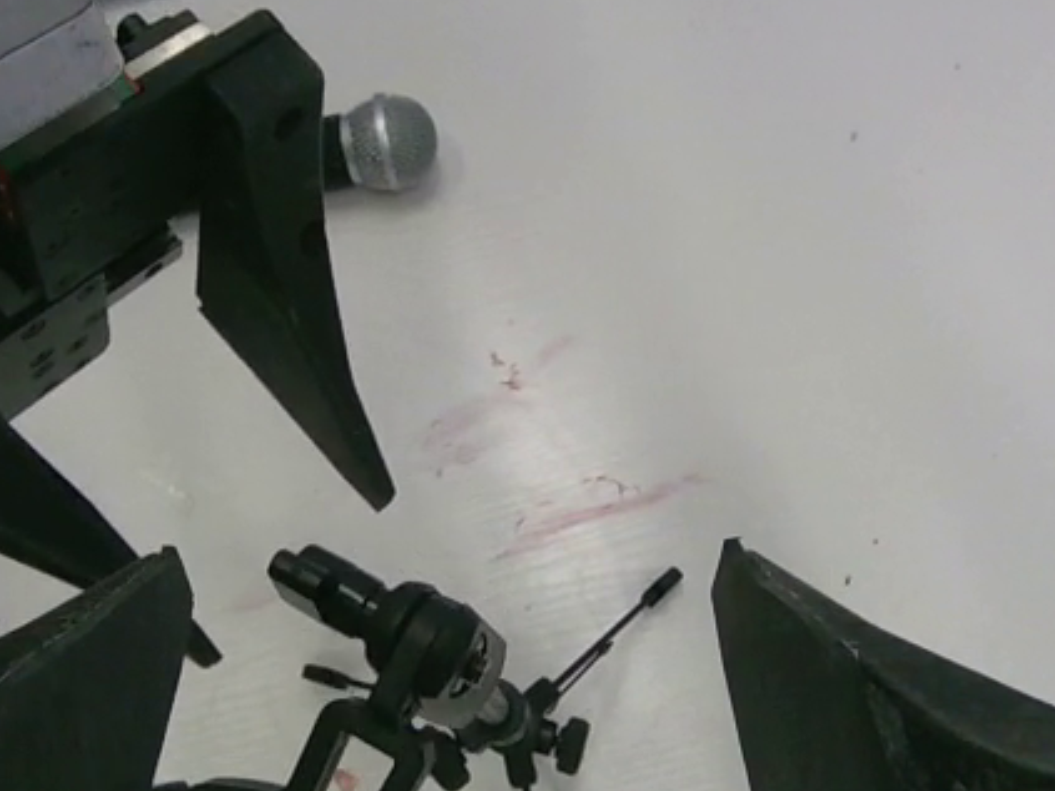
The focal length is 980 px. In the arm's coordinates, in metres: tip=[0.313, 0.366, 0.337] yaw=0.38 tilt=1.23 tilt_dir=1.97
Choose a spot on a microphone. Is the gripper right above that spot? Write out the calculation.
Microphone: pixel (380, 145)
Where the gripper would land: (518, 733)
Offset right in the image ≈ -0.063 m
Offset up in the image ≈ 0.291 m
Image right, in the arm's axes = (cos(yaw), sin(yaw)) = (cos(0.38), sin(0.38)) = (0.929, 0.371)
Image up, in the arm's axes = (-sin(yaw), cos(yaw)) = (-0.371, 0.929)
Move = offset right × image right + offset up × image up = -0.063 × (0.929, 0.371) + 0.291 × (-0.371, 0.929) = (-0.166, 0.247) m
New position = tip + move = (0.313, 0.366) + (-0.166, 0.247) = (0.147, 0.613) m
Distance to move = √((-0.166)² + 0.247²) = 0.298 m
Lined up (within 0.02 m)? 0.298 ≥ 0.02, so no
